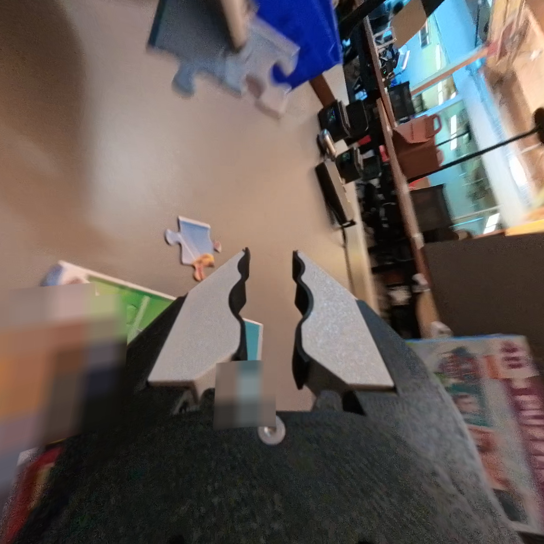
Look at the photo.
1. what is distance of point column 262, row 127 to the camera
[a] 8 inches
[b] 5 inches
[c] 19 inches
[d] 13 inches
[d] 13 inches
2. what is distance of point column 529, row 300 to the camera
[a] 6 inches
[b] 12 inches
[b] 12 inches
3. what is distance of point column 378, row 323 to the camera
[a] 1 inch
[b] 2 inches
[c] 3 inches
[c] 3 inches
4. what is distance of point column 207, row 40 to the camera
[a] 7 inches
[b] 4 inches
[b] 4 inches
